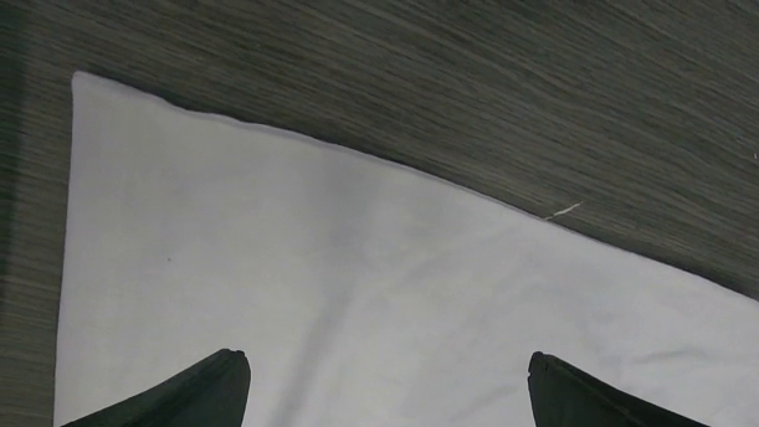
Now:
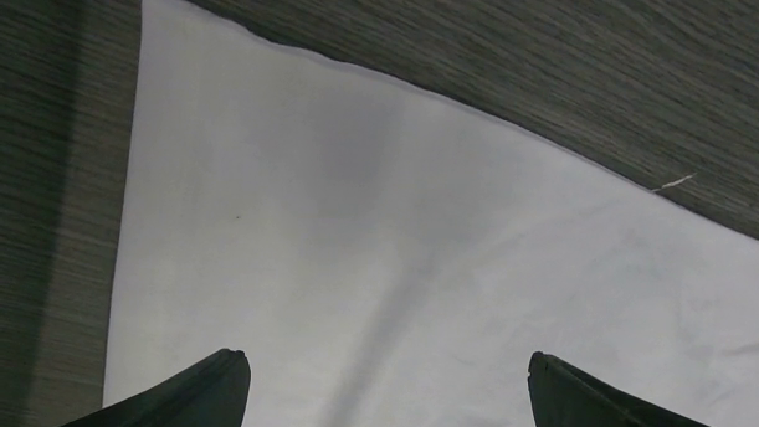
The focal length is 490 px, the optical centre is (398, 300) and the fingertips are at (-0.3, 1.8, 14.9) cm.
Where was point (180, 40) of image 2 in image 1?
[107, 111]
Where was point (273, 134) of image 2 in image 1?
[196, 186]
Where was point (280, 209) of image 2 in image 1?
[208, 249]
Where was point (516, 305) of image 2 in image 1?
[434, 326]
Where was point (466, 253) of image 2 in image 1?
[383, 281]
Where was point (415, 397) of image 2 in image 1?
[348, 416]
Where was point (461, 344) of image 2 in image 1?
[386, 364]
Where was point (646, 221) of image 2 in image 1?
[544, 246]
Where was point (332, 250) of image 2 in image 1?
[259, 283]
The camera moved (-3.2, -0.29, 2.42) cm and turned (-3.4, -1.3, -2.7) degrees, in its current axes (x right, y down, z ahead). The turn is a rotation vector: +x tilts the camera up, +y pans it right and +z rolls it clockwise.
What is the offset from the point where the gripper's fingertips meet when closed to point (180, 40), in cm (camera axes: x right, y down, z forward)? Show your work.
In image 1: (107, 111)
Lens distortion: small
Corrected for the turn = (107, 111) rotated by (3.4, 1.3, 2.7) degrees = (125, 66)
Shift in x = 125 - 180 = -55 px
Pixels from centre = 125 - 398 = -273 px
Depth = (focal length * move right - pixels from centre * move ahead) / shift = (490 * (-3.2) - (-273) * 2.42) / (-55) = (-1568 - (-660.66)) / (-55) = -907.34 / (-55) = 16.5 cm
Right of the camera ≈ -7.5 cm
Down from the camera ≈ -8.9 cm
From the fingertips = (right, down, depth) - fingertips = (-7.5, -8.9, 16.5) - (-0.3, 1.8, 14.9) = (-7.2, -10.7, 1.6) cm
Would the fingertips close on that exact spot? no
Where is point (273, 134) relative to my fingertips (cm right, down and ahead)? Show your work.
In image 1: (196, 186)
Lens distortion: small
Corrected for the turn = (196, 186) rotated by (3.4, 1.3, 2.7) degrees = (212, 147)
Shift in x = 212 - 273 = -61 px
Pixels from centre = 212 - 398 = -186 px
Depth = (focal length * move right - pixels from centre * move ahead) / shift = (490 * (-3.2) - (-186) * 2.42) / (-61) = (-1568 - (-450.12)) / (-61) = -1117.88 / (-61) = 18.3 cm
Right of the camera = (x - centre x) * depth / focal length = (273 - 398) * 18.3 / 490 = -4.7 cm
Down from the camera = (y - centre y) * depth / focal length = (134 - 300) * 18.3 / 490 = -6.2 cm
From the fingertips = (right, down, depth) - fingertips = (-4.7, -6.2, 18.3) - (-0.3, 1.8, 14.9) = (-4.4, -8.0, 3.4) cm
Would the fingertips close on that exact spot? no
